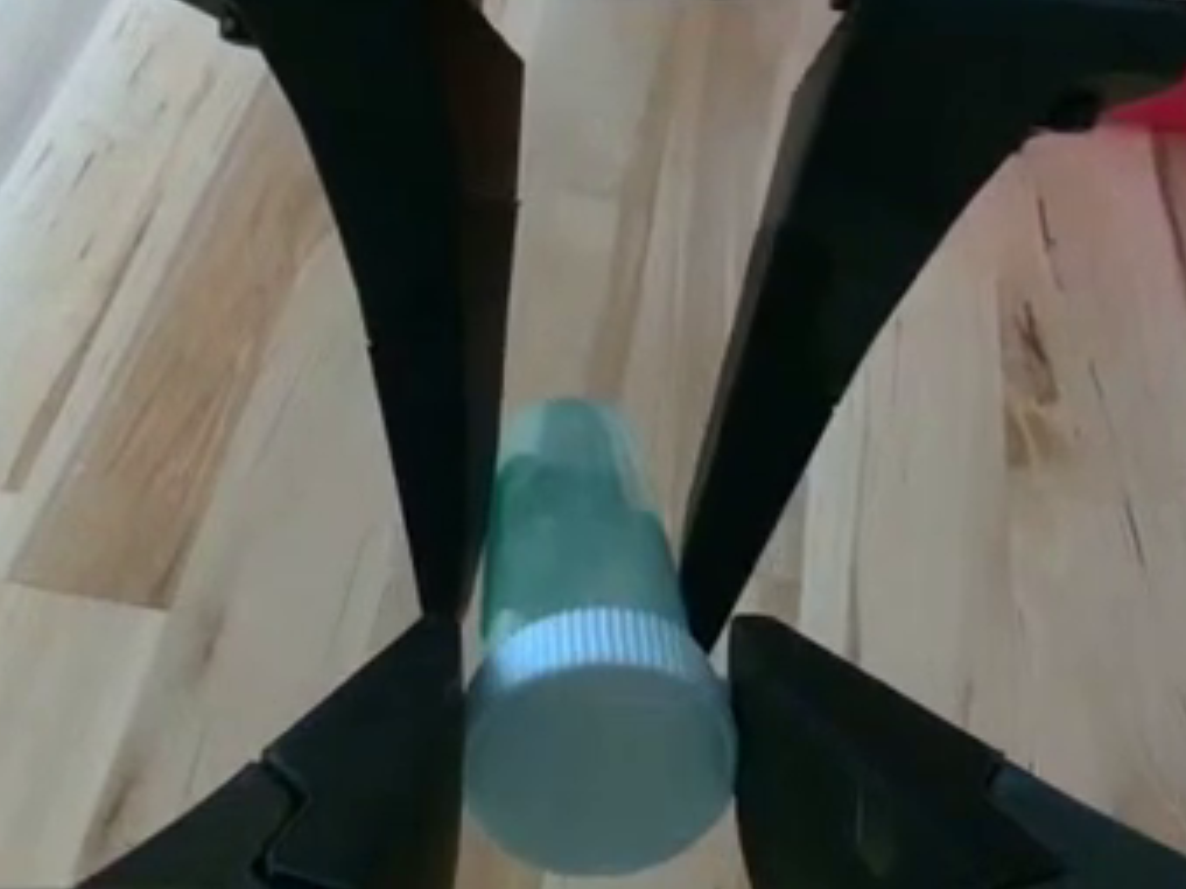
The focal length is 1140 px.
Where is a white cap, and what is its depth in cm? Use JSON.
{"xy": [603, 733], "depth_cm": 9.9}
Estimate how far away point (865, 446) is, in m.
0.27
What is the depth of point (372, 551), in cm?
25.4
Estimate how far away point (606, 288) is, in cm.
29.2
